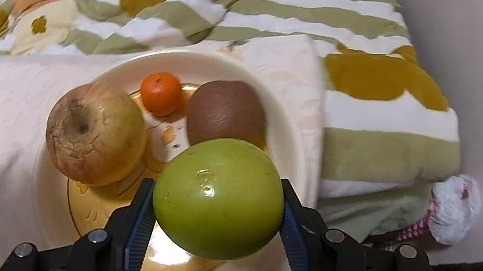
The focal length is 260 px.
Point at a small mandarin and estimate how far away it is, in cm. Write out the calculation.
Pixel: (161, 93)
Edge pixels: (156, 72), (168, 117)
Size in pixels = √((168 − 156)² + (117 − 72)²) = 47 px
Physical size ≈ 3.7 cm
Depth = focal length × physical size / size in pixels = 260 × 3.7 / 47 = 20.5 cm
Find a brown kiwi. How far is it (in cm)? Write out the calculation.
Pixel: (227, 112)
Edge pixels: (184, 111), (266, 115)
Size in pixels = √((266 − 184)² + (115 − 111)²) = 82 px
Physical size ≈ 5.6 cm
Depth = focal length × physical size / size in pixels = 260 × 5.6 / 82 = 17.8 cm
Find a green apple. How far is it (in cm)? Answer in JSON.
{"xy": [218, 199], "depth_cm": 8.9}
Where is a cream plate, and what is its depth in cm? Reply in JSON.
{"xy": [256, 80], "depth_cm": 19.1}
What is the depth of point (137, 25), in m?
0.513
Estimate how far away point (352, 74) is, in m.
0.366
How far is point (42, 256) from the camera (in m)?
0.065
